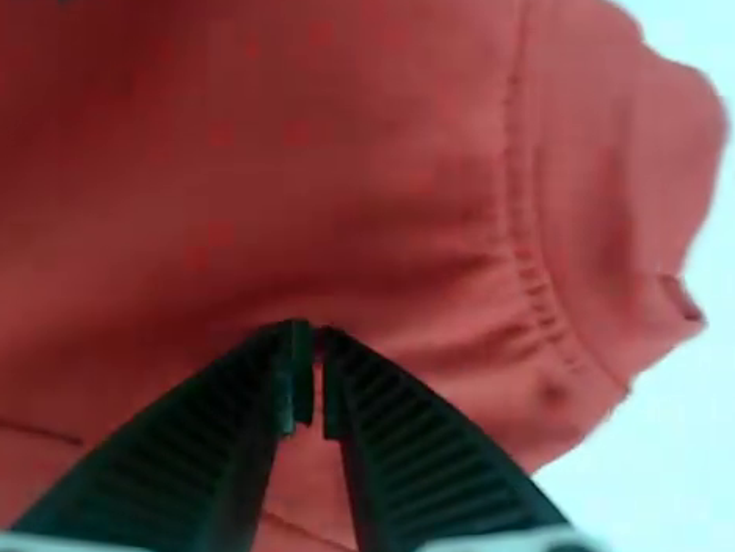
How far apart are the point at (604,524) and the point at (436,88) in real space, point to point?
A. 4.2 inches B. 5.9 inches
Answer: A
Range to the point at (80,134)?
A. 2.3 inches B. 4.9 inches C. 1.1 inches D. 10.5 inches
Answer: B
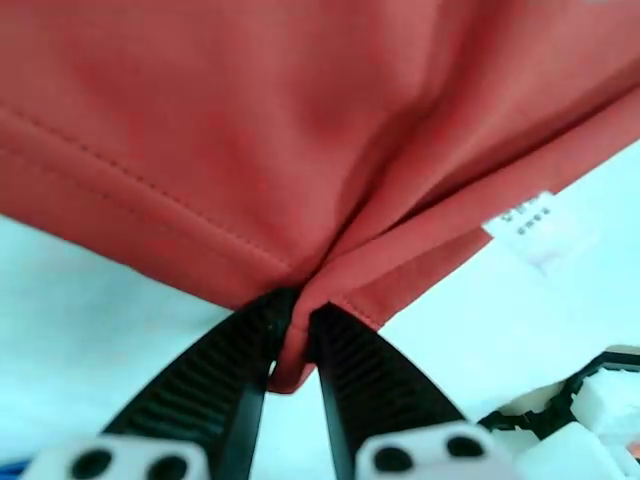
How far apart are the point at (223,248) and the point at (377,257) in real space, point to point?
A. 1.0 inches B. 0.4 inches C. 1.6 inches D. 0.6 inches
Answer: C
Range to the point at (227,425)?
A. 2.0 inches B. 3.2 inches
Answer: B
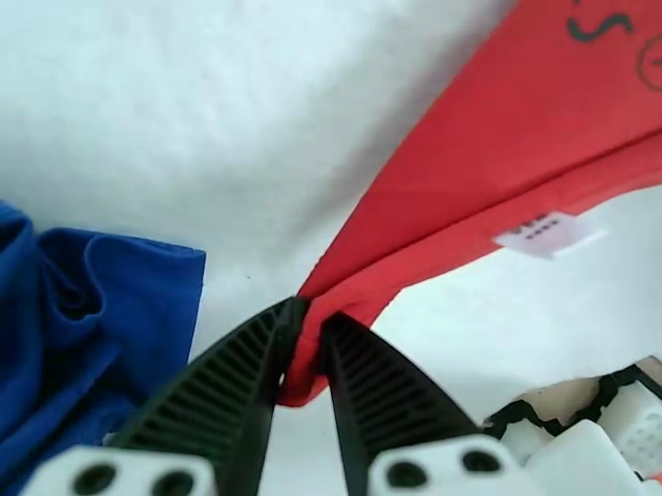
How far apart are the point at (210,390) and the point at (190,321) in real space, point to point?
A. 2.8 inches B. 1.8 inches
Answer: A
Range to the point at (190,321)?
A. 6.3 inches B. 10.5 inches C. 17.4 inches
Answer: A
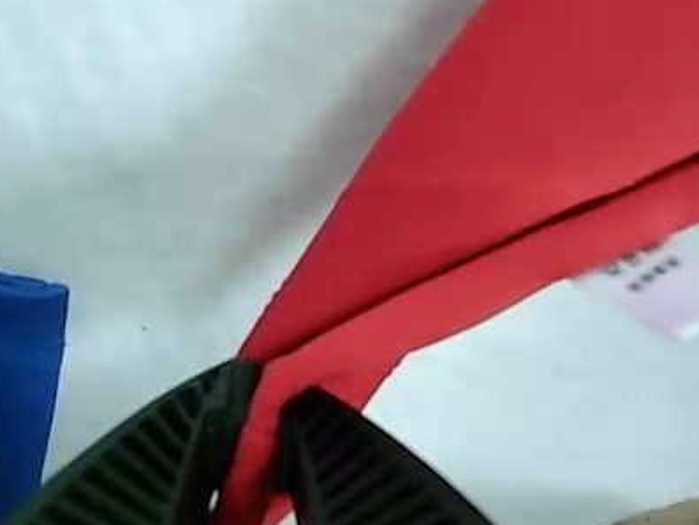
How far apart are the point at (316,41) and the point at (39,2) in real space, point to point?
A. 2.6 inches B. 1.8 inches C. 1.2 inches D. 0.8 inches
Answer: B
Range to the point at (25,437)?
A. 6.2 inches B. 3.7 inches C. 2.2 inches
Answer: A
